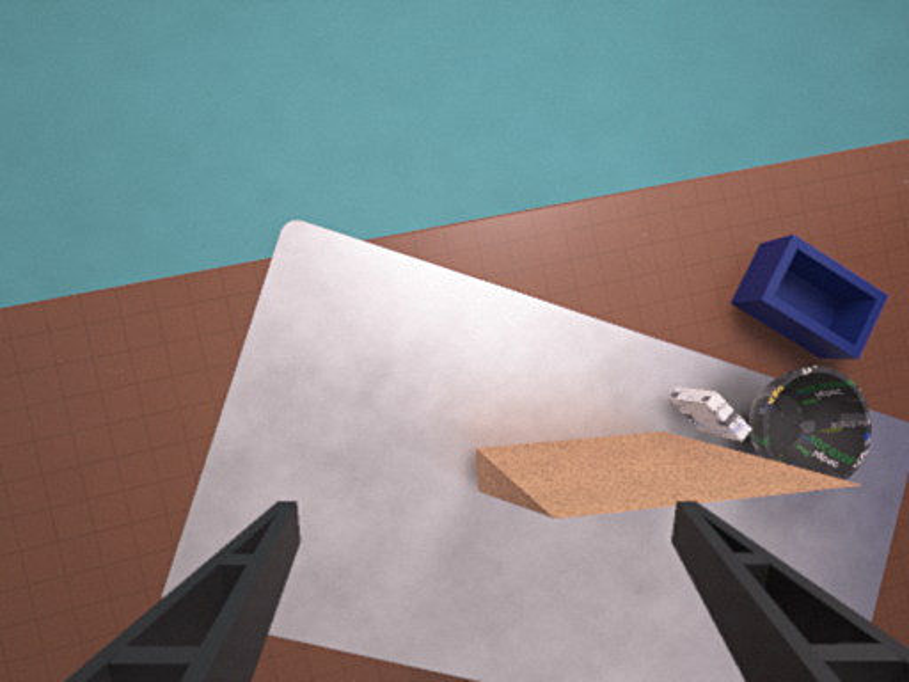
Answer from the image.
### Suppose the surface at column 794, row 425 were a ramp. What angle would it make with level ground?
approximately 2°

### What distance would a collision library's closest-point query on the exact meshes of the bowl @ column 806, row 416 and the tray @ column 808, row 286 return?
approximately 2 centimetres

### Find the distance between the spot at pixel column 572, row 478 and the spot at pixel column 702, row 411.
approximately 16 centimetres

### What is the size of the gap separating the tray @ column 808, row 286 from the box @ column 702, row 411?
approximately 9 centimetres

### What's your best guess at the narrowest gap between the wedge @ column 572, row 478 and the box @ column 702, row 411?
approximately 2 centimetres

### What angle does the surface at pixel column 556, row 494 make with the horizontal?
approximately 90°

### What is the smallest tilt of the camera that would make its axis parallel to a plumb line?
approximately 9°

